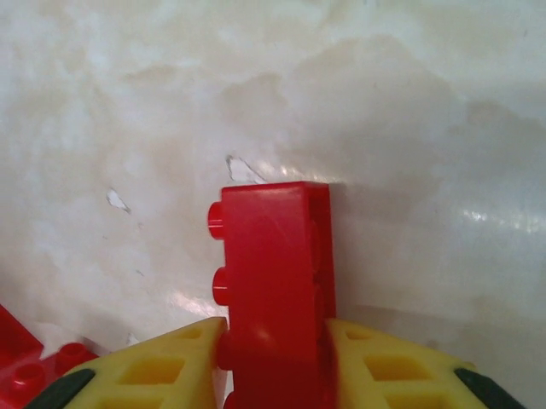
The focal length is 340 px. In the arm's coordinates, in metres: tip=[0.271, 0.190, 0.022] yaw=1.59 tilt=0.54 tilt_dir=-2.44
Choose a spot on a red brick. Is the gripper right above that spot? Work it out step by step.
Red brick: pixel (277, 282)
Spot straight below the gripper: (275, 334)
Offset right in the picture ≈ 0.007 m
Offset up in the picture ≈ 0.020 m
Picture right, in the arm's axes = (cos(yaw), sin(yaw)) = (cos(1.59), sin(1.59)) = (-0.019, 1.000)
Picture up, in the arm's axes = (-sin(yaw), cos(yaw)) = (-1.000, -0.019)
Move = offset right × picture right + offset up × picture up = 0.007 × (-0.019, 1.000) + 0.020 × (-1.000, -0.019) = (-0.020, 0.007) m
New position = tip + move = (0.271, 0.190) + (-0.020, 0.007) = (0.251, 0.197) m
Distance to move = √((-0.020)² + 0.007²) = 0.021 m
Lined up (within 0.02 m)? 0.021 ≥ 0.02, so no
